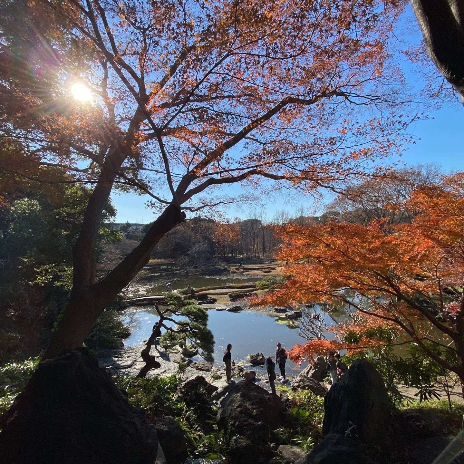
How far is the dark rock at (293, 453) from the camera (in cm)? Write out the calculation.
Edge pixels: (277, 453), (305, 453)
Physical span: about 34.9 cm
Span in the image = 305 - 277 = 28 px
Focal length: about 260 px
Distance = focal length * physical span / span in the image = 260 * 34.9 / 28 = 324.1 cm
